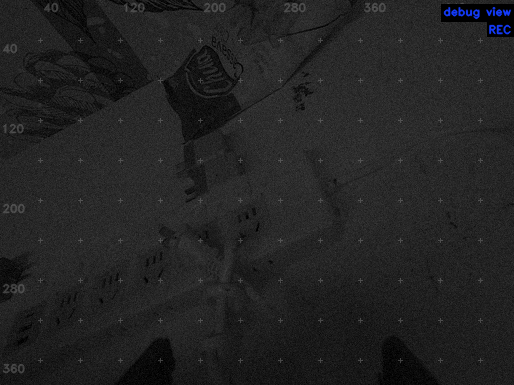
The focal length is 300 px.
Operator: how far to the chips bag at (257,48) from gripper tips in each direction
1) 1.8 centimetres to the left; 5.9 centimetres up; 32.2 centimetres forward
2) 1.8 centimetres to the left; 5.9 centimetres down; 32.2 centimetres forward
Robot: 1
